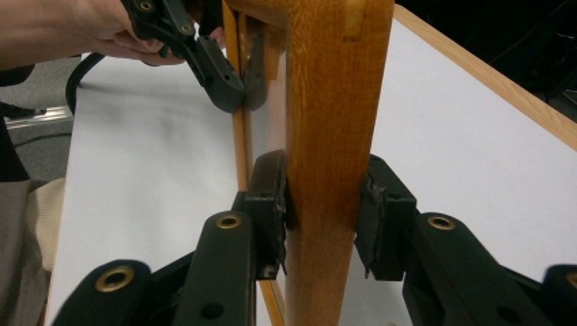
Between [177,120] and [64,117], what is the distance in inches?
44.60

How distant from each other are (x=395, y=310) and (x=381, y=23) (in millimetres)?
200

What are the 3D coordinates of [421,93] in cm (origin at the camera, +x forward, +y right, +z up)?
(38.0, 17.2, 9.0)

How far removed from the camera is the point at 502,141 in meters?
0.327

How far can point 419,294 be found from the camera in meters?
0.068

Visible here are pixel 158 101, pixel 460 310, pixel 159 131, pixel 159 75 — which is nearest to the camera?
pixel 460 310

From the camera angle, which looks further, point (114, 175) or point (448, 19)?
point (448, 19)

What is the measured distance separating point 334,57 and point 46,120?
143.0 cm

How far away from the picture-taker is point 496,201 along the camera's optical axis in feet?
0.885

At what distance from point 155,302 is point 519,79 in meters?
1.653

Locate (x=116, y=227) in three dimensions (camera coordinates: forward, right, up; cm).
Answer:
(22.9, -13.4, -5.1)

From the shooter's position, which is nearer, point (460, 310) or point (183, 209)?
point (460, 310)

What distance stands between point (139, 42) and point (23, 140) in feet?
3.937

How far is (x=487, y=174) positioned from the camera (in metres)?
0.292

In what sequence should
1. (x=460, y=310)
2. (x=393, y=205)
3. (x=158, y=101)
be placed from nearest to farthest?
(x=460, y=310), (x=393, y=205), (x=158, y=101)

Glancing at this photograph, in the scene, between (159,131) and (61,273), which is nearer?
(61,273)

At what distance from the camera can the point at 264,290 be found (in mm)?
196

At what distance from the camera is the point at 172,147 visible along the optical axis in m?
0.290

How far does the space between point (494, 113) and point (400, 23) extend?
0.256 m

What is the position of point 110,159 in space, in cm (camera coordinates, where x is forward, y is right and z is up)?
(27.4, -16.5, 0.3)

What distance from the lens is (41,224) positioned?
0.283 m

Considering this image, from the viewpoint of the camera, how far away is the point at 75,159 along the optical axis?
272mm

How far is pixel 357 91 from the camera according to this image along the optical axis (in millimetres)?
70
